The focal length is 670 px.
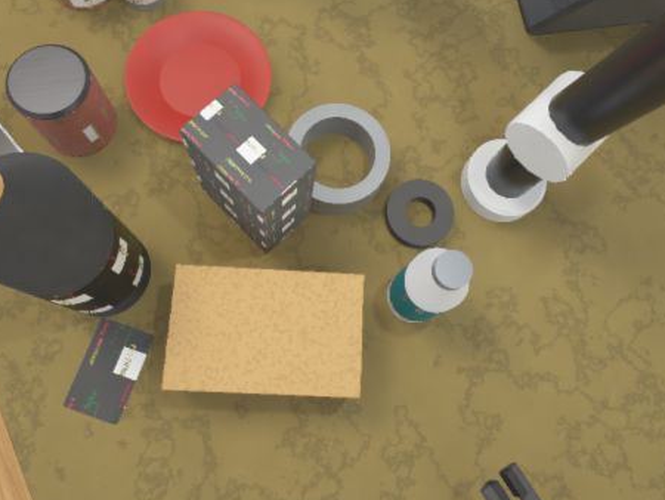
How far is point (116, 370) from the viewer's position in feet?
2.14

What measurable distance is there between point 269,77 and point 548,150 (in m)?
0.32

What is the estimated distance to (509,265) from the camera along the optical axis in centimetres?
70.1

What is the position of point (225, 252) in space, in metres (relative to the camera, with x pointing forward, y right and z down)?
(0.682, -0.108, 0.002)

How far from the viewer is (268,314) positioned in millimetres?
584

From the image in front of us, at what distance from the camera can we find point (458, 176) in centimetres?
71.6

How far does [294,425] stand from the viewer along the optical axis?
65.6 centimetres

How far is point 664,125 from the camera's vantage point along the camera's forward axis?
0.75m

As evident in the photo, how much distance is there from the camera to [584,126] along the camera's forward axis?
1.584 feet

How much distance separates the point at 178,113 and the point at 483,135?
0.33m

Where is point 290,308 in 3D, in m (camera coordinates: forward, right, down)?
(0.586, -0.036, 0.049)

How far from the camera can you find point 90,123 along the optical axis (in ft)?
2.07

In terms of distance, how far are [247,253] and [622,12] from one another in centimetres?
47.1

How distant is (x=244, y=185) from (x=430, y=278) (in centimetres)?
16.6

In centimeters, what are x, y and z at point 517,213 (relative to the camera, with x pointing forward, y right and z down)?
(67.8, 18.9, -3.7)

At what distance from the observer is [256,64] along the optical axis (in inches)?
27.93
